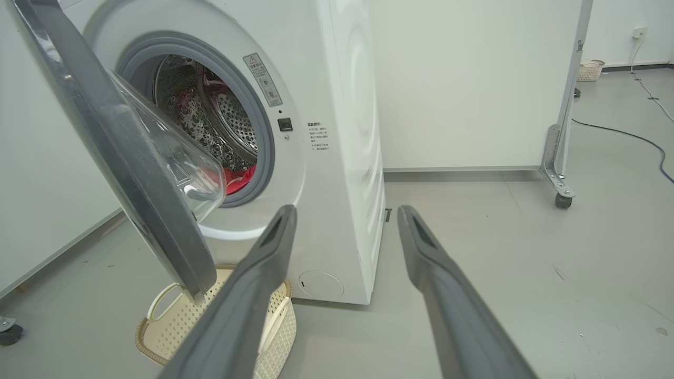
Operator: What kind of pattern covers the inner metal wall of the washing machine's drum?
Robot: many small round holes
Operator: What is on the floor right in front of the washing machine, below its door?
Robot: a beige basket
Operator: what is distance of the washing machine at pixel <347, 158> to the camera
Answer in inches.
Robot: 17.6 inches
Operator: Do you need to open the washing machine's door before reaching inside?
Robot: no, it's already open
